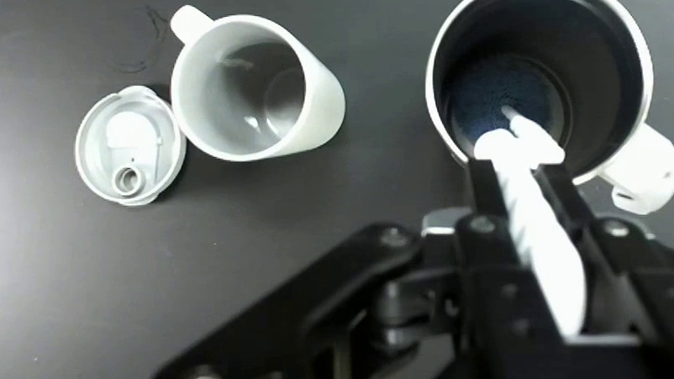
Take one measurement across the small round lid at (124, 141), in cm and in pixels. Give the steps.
True size ~ 8.9 cm
Edges: (91, 109), (168, 185)
Apparent size = sqrt((168 - 91)**2 + (185 - 109)**2) = 108 px
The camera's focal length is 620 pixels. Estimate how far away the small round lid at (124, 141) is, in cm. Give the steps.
Depth = focal length * true size / apparent size = 620 * 8.9 / 108 = 51.1 cm
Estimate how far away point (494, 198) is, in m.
0.144
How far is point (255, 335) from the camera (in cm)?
9.3
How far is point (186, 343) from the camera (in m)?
0.492
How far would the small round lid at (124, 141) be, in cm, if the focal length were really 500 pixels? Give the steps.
Depth = focal length * true size / apparent size = 500 * 8.9 / 108 = 41.2 cm
